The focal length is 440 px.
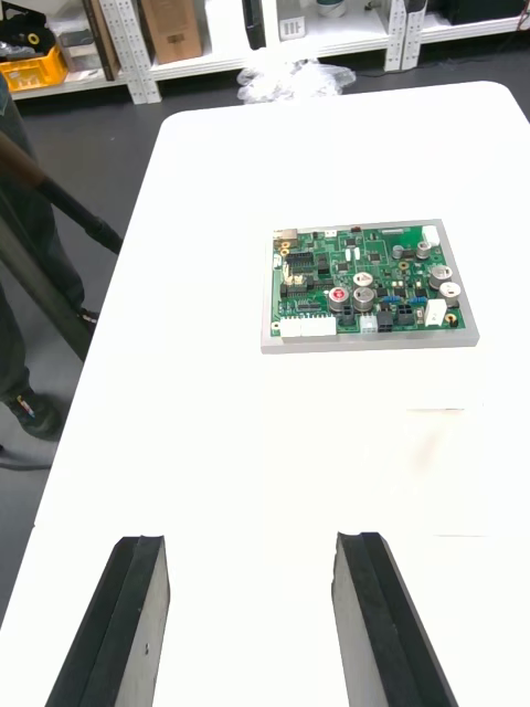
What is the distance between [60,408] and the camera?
1.476 meters

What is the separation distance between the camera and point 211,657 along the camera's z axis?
0.394 meters

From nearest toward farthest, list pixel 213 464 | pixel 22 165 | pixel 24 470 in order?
pixel 213 464 → pixel 22 165 → pixel 24 470

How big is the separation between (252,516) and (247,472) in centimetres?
4.9

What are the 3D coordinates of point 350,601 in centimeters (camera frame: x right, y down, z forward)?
(1.9, 5.3, 9.1)

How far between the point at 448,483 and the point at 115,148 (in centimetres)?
230.3

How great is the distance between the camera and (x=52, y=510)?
1.607 feet

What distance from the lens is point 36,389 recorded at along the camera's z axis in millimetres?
1541

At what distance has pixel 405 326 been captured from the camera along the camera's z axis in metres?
0.399

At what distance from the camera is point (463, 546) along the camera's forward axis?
1.392 feet

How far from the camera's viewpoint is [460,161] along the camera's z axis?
2.511ft

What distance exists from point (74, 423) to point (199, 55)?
8.110ft

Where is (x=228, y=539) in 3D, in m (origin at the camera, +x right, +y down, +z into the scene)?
(-0.035, 0.197, 0.452)

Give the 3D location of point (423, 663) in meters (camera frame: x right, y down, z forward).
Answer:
(0.027, 0.053, 0.073)

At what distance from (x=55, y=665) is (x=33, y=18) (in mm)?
2908

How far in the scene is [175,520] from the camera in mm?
469

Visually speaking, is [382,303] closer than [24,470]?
Yes

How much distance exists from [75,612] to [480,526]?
0.415 metres

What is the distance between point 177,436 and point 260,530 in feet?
0.492

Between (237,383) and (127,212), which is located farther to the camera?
(127,212)

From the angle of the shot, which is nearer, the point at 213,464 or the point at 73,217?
the point at 213,464

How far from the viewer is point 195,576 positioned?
1.429 ft

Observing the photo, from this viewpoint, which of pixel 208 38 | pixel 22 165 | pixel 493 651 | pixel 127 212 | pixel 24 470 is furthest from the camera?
pixel 208 38
